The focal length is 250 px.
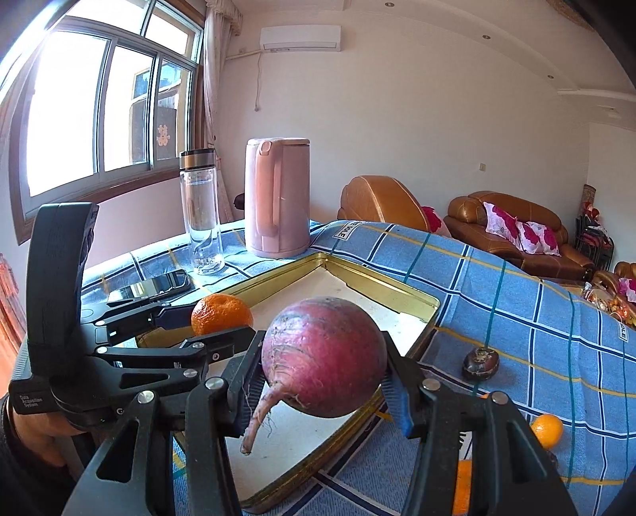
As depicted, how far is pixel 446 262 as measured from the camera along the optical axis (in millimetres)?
379

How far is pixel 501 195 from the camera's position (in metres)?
2.10

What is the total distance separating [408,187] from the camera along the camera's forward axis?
7.722 ft

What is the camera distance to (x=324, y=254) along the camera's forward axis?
0.36m

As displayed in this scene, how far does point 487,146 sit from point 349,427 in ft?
10.17

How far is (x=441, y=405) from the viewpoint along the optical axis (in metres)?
0.06

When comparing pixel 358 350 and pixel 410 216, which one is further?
pixel 410 216

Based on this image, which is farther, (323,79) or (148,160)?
(323,79)

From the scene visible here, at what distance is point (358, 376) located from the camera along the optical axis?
0.08m

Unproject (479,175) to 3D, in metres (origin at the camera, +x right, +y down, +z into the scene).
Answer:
(1.813, -1.126, 2.203)

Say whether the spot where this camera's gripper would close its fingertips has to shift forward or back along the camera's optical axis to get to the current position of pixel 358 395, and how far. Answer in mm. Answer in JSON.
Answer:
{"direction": "back", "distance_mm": 50}

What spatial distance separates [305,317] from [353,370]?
0.086 feet

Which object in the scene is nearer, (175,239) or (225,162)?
(175,239)

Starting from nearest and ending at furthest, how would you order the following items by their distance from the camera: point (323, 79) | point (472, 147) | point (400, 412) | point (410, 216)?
point (400, 412) → point (410, 216) → point (323, 79) → point (472, 147)

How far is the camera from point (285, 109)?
2.02 m

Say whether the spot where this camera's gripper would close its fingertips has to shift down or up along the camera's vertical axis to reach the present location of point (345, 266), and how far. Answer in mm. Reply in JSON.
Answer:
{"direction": "up", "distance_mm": 47}

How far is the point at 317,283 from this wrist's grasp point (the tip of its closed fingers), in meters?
0.23

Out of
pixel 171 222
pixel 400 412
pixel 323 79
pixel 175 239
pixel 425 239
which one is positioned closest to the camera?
pixel 400 412

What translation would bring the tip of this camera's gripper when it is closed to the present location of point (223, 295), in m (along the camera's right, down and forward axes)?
(-0.076, -0.020, 0.049)

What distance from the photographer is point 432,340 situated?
27.1 cm

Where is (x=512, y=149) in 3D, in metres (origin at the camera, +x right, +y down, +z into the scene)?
(2.342, -1.514, 1.988)

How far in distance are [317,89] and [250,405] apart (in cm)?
262.1

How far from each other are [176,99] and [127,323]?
236.5cm

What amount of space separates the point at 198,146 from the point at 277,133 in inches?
31.19

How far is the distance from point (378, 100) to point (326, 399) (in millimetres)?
2641

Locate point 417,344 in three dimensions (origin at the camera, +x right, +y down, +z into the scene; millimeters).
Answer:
(90, 66, 208)

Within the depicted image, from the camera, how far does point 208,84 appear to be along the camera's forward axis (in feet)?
4.92
